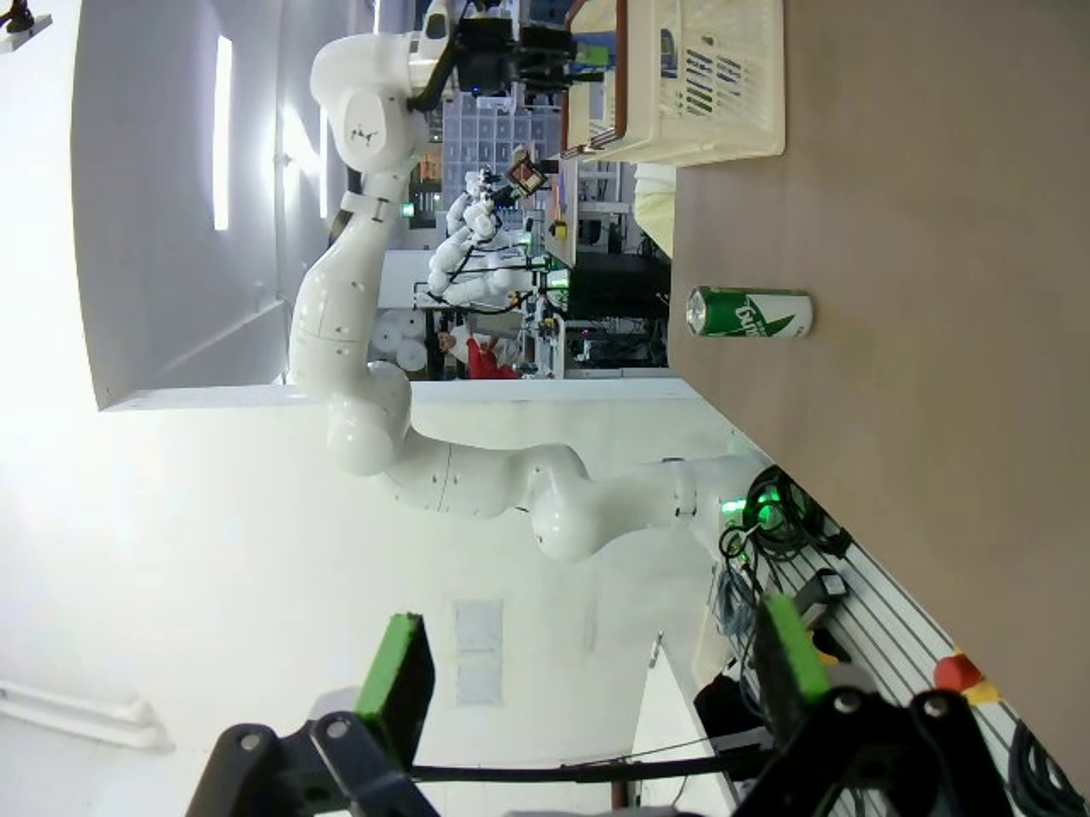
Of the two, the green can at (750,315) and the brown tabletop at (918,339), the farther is the green can.
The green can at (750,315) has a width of 5 centimetres.
